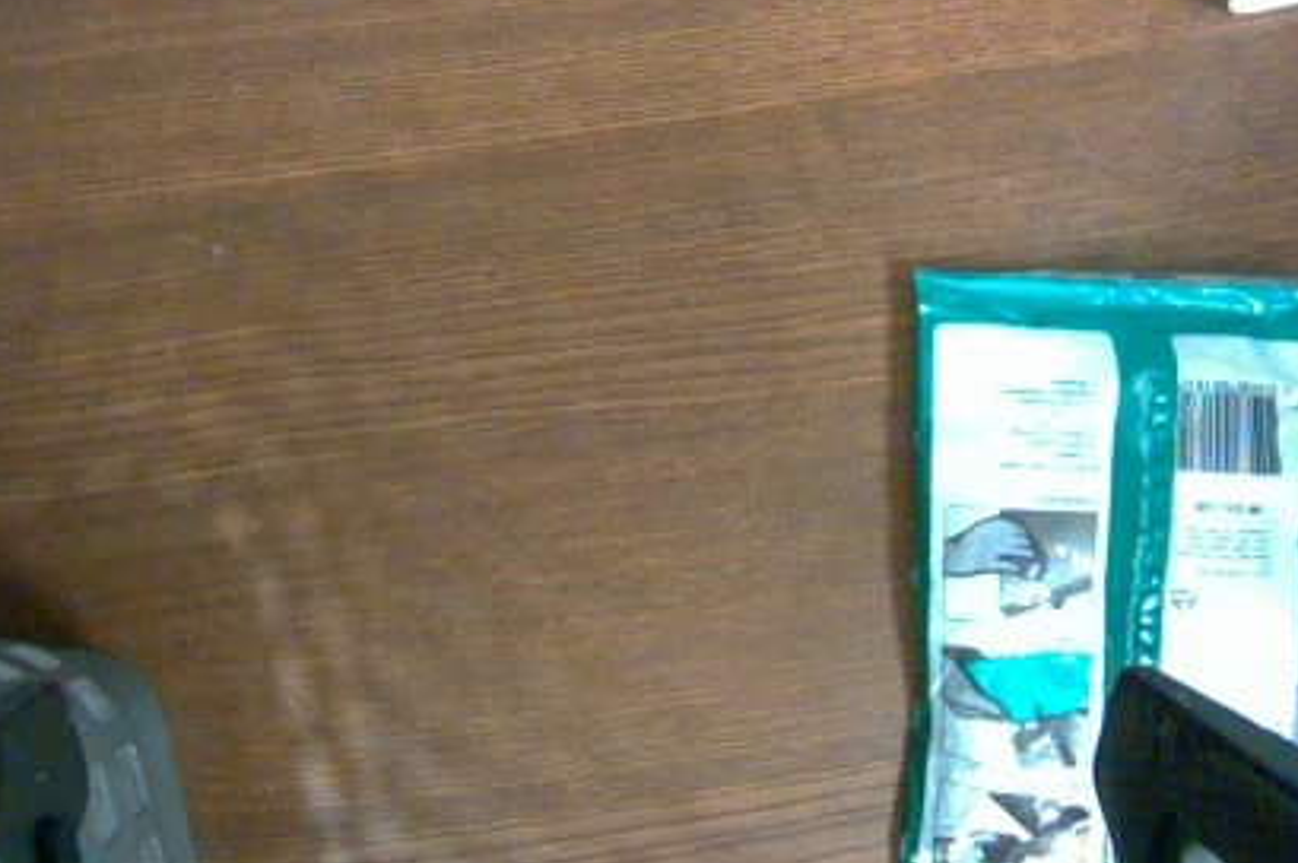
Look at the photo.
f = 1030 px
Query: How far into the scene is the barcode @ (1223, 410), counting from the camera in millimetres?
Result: 345 millimeters
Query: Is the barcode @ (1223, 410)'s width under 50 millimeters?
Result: yep
